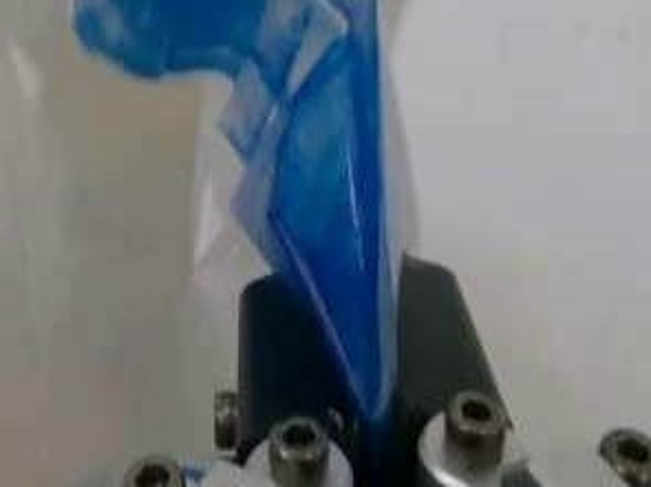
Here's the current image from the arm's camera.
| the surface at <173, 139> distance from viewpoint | 0.404 m. |
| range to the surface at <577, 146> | 0.389 m. |
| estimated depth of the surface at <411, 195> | 0.412 m. |
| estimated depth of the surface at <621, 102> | 0.379 m. |
